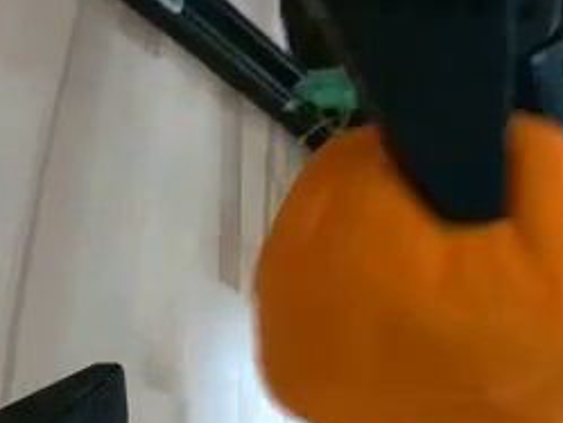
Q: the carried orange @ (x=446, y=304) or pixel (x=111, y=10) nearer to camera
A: the carried orange @ (x=446, y=304)
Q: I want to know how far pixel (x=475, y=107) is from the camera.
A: 12.1 centimetres
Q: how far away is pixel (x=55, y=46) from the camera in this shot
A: 50.1 centimetres
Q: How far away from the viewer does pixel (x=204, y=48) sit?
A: 62.4 centimetres
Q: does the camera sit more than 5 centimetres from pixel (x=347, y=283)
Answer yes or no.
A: yes
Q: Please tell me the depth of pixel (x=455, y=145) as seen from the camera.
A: 11.9 centimetres
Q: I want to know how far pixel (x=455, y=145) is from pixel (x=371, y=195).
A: 1.6 centimetres
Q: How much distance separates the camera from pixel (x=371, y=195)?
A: 12.0 centimetres
